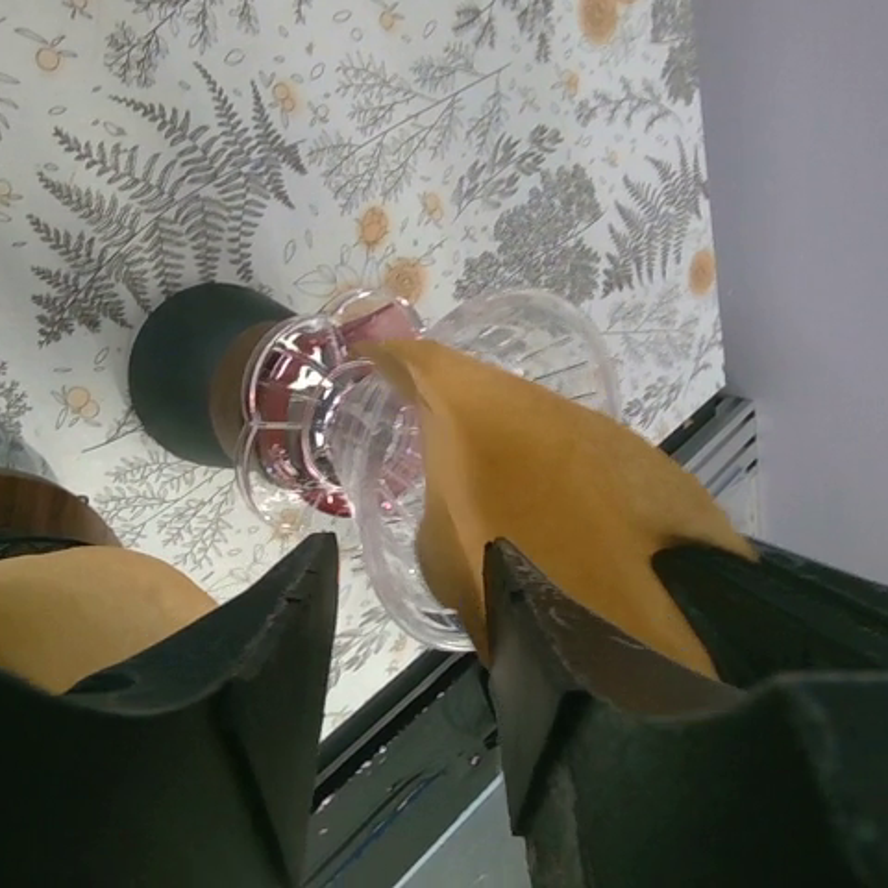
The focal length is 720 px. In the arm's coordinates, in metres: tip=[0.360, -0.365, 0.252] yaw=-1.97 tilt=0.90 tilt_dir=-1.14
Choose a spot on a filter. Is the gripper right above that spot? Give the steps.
Filter: pixel (544, 463)
Where the gripper would land: (72, 392)
Gap right in the image: about 0.024 m
Gap up in the image: about 0.017 m (as if seen from straight overhead; perspective puts the point's pixel below the landing spot)
Image right, in the arm's axes = (cos(yaw), sin(yaw)) = (cos(-1.97), sin(-1.97)) = (-0.389, -0.921)
Image up, in the arm's axes = (-sin(yaw), cos(yaw)) = (0.921, -0.389)
Move = gap right * image right + gap up * image up = 0.024 * (-0.389, -0.921) + 0.017 * (0.921, -0.389) = (0.006, -0.029) m
Target = tip + move = (0.360, -0.365) + (0.006, -0.029) = (0.366, -0.394) m
Length of the move = sqrt(0.006^2 + (-0.029)^2) = 0.030 m
Lined up (within 0.02 m)? 0.030 >= 0.02, so no
